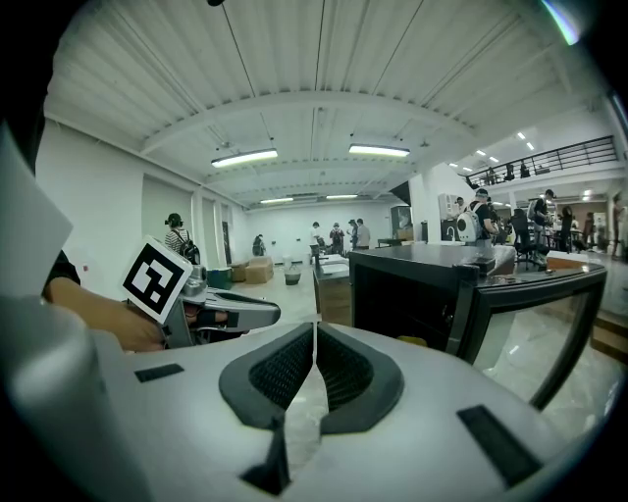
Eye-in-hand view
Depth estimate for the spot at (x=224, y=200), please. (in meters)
Its depth is about 4.369 meters.
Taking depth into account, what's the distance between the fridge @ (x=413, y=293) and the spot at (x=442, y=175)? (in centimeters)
Straight line: 538.8 centimeters.
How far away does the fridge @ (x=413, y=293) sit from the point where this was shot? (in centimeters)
Around 51.3 centimeters.
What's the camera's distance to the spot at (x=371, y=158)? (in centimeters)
The depth is 315.4 centimeters.
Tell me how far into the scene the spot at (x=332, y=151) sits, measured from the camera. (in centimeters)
280.4 centimeters, roughly.
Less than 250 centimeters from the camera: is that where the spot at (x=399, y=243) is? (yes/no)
no
